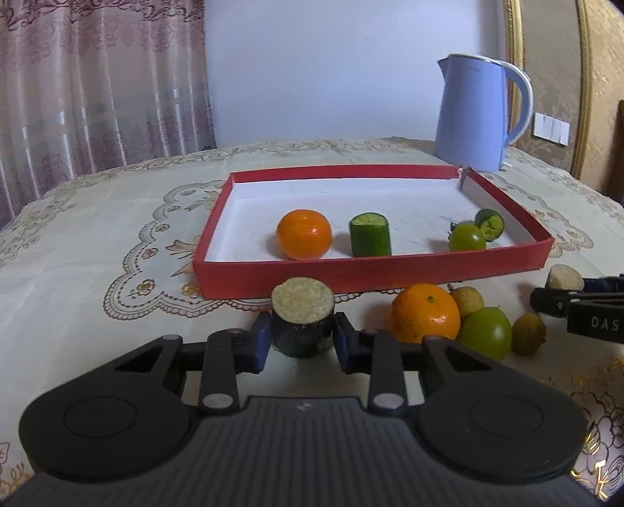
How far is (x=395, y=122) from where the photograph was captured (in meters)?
1.055

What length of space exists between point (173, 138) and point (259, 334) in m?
1.220

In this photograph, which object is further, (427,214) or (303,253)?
(427,214)

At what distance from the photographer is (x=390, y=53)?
89.8 cm

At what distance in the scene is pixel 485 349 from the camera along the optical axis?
0.431 ft

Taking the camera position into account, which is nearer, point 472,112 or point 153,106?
point 472,112

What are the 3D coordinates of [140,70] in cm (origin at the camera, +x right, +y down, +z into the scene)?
(-59.1, -63.7, 77.9)

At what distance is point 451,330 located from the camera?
143 millimetres

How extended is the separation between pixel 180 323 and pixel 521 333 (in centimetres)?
22.8

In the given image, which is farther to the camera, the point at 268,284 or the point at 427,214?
the point at 427,214

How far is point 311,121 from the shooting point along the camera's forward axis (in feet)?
3.725

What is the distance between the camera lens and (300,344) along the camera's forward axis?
143 mm

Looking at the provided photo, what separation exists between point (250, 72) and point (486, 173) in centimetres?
103.0

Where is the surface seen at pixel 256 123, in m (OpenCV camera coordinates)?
(-0.212, -0.546, 1.191)

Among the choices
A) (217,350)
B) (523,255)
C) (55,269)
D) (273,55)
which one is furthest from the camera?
(273,55)

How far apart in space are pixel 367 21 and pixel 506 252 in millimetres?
1082

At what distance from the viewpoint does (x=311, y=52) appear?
969mm

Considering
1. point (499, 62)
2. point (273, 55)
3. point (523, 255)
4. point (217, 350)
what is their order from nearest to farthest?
point (217, 350)
point (523, 255)
point (499, 62)
point (273, 55)

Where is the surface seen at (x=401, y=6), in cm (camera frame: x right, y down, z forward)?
(36.7, -90.6, 76.7)

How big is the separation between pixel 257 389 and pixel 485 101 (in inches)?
22.92

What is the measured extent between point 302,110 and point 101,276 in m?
1.086

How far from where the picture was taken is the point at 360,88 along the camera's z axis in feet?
3.319

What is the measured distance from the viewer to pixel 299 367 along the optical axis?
0.155 m
